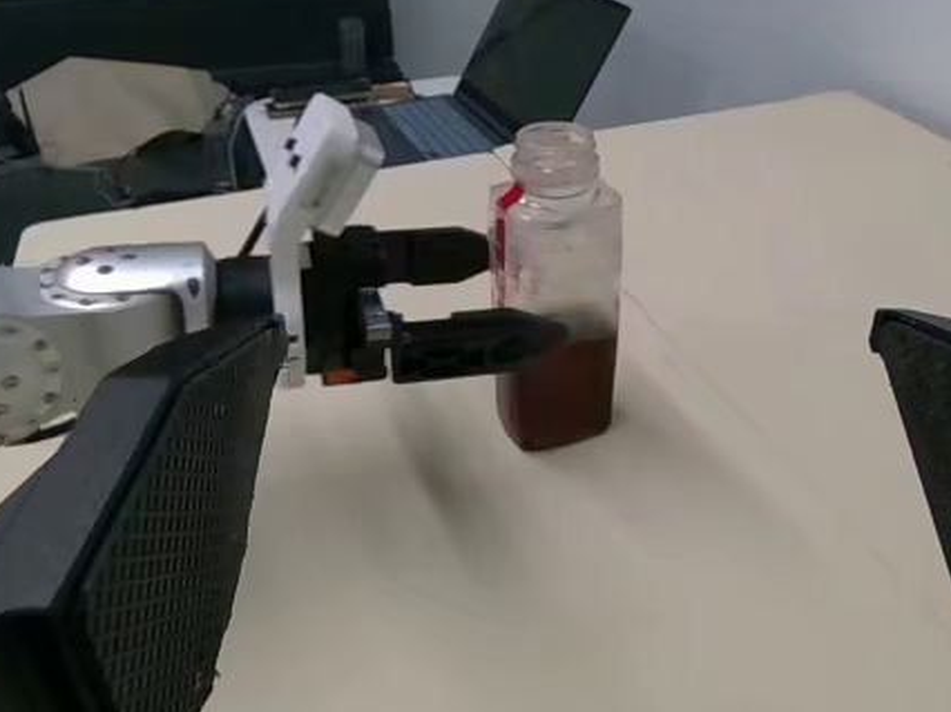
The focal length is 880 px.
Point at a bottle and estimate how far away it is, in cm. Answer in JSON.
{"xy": [556, 219], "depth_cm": 34.5}
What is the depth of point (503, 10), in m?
0.98
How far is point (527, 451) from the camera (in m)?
0.41
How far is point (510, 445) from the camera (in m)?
0.42
